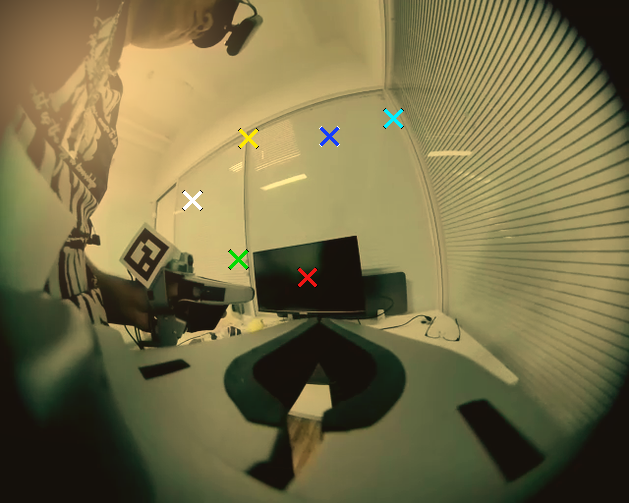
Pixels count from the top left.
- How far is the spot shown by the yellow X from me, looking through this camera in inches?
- Estimated at 45.2 inches.
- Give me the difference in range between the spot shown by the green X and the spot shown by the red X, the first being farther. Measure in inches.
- By about 13.7 inches.
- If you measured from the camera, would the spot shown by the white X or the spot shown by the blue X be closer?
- The spot shown by the blue X is nearer.
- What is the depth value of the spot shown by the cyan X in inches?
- It's 31.2 inches away.
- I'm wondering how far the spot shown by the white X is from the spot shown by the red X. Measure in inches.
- Best guess: 65.6 inches.
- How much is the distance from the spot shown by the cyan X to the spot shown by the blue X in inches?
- It's about 19.4 inches.
